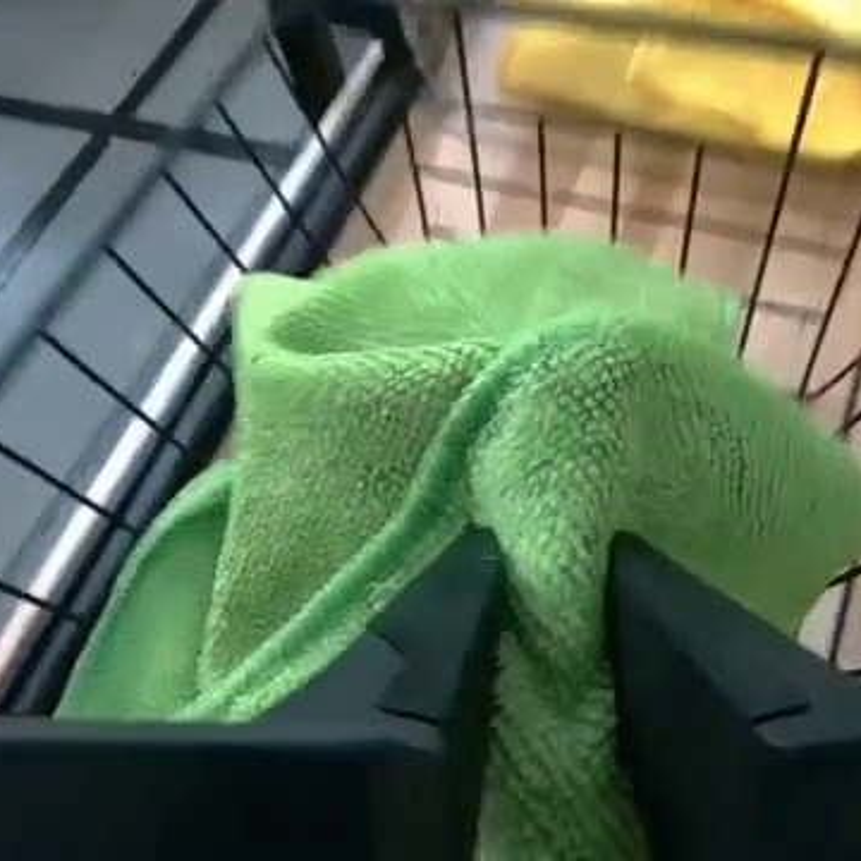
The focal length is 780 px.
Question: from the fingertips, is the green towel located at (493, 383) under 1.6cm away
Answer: no

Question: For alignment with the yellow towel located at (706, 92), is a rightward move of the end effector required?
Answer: yes

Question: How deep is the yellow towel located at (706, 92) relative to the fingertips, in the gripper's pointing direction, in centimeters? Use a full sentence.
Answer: The forward offset of the yellow towel located at (706, 92) from the gripper's fingertips along the approach axis is 24.1cm.

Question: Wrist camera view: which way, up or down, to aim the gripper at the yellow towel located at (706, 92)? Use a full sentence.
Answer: Going by the hand-eye camera, the hand must shift toward the yellow towel located at (706, 92) up.

